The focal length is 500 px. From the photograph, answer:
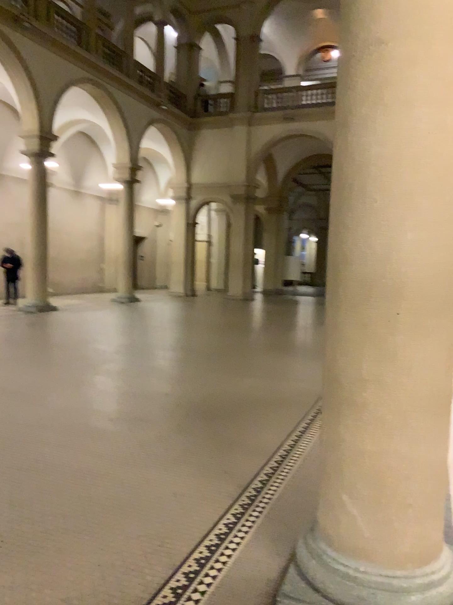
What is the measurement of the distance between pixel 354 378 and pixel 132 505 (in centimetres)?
169

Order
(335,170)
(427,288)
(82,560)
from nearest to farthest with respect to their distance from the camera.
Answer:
(427,288) < (335,170) < (82,560)

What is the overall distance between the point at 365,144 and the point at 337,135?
0.19 meters

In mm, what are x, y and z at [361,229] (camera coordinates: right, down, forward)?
(532, -261, 1976)

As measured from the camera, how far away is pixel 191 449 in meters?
3.88

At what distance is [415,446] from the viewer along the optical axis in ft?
6.46

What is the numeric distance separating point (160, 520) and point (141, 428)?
5.07 feet

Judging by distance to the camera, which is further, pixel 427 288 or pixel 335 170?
pixel 335 170

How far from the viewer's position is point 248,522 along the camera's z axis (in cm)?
282

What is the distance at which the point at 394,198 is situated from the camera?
1913mm

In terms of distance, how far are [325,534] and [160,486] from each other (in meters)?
1.39

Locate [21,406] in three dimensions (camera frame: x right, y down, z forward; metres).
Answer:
(-1.92, 1.04, 4.72)

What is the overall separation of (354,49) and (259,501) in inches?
98.0

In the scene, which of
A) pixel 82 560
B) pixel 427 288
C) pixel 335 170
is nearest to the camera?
pixel 427 288

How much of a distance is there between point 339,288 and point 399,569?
114 cm

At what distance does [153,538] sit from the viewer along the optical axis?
8.61ft

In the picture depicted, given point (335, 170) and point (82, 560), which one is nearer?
point (335, 170)

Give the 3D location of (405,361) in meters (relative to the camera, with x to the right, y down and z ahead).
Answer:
(0.70, 0.25, 1.94)

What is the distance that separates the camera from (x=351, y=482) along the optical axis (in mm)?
2033

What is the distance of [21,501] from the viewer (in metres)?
2.99

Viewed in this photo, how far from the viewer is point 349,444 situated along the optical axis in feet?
6.68

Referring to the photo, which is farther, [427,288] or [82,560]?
[82,560]

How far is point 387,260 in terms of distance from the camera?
1936 mm
